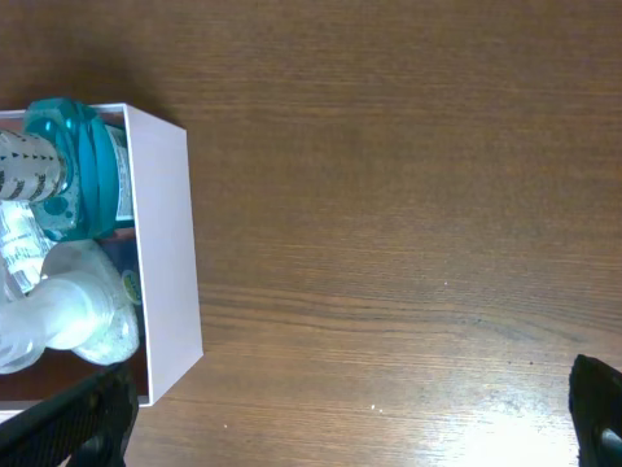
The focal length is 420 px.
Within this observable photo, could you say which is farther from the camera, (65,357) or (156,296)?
(65,357)

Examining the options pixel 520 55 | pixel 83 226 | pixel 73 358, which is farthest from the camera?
pixel 73 358

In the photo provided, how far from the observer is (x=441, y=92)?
1.080 feet

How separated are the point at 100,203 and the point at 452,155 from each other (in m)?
0.25

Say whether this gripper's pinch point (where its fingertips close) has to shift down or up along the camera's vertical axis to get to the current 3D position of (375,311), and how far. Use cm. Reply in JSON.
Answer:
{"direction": "down", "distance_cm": 3.1}

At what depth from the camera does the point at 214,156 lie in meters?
0.35

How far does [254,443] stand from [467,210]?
0.879 feet

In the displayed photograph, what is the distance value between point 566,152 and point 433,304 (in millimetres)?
162

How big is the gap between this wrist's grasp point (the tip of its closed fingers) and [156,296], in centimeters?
21.7

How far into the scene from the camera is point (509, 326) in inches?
13.26

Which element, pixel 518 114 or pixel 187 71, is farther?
pixel 187 71

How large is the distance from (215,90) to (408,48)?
0.523 ft

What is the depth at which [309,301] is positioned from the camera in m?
0.35

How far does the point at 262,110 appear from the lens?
0.34 m

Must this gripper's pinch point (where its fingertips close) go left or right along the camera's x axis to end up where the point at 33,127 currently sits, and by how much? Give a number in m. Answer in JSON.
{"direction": "left", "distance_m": 0.146}

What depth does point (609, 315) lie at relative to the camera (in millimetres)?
328

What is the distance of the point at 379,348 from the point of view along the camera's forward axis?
35.0 centimetres

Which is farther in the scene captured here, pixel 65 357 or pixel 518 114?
pixel 65 357

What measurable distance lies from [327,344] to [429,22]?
274 millimetres

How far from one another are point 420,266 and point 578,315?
13.6 cm

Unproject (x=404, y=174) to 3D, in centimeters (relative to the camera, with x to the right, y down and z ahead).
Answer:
(7.6, -4.8, 33.7)

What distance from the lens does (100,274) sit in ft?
0.84

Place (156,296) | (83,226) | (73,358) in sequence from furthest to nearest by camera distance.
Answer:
(73,358), (156,296), (83,226)

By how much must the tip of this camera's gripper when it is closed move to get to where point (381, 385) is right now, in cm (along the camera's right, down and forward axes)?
(5.4, 9.4, 25.7)

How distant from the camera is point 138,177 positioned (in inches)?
10.28

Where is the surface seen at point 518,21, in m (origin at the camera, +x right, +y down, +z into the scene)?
(0.164, -0.167, 0.320)

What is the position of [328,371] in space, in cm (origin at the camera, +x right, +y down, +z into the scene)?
(1.5, 11.7, 35.6)
